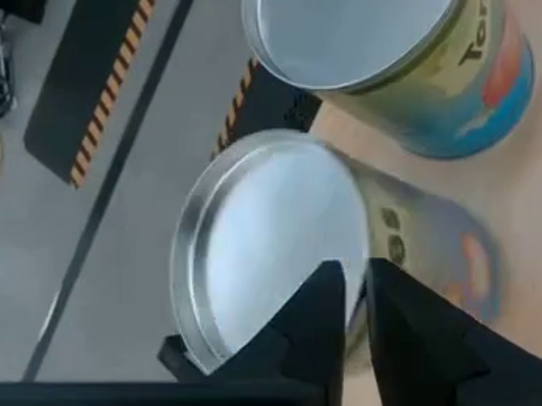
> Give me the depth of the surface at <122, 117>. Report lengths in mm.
Estimated at 1908 mm.
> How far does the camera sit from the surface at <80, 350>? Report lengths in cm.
191.8 cm, roughly.
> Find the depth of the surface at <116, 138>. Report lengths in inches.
Roughly 75.4 in from the viewpoint.
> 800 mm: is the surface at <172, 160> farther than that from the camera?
Yep
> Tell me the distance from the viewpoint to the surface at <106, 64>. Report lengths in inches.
78.7 in.
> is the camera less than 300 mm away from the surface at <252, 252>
Yep
